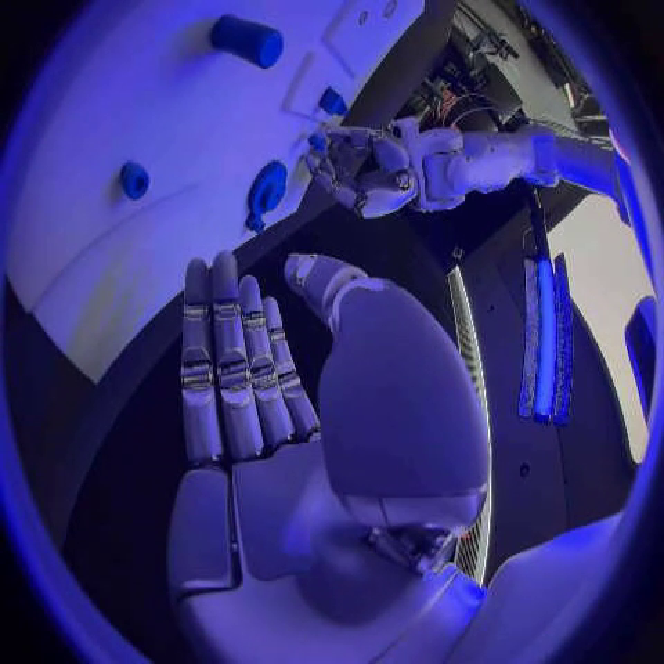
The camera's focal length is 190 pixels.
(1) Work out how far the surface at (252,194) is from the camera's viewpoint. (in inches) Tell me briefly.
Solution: About 7.1 inches from the camera.
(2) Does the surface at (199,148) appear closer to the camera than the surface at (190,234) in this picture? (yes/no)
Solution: yes
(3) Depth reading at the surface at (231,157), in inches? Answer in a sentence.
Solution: I'd estimate 4.7 inches.
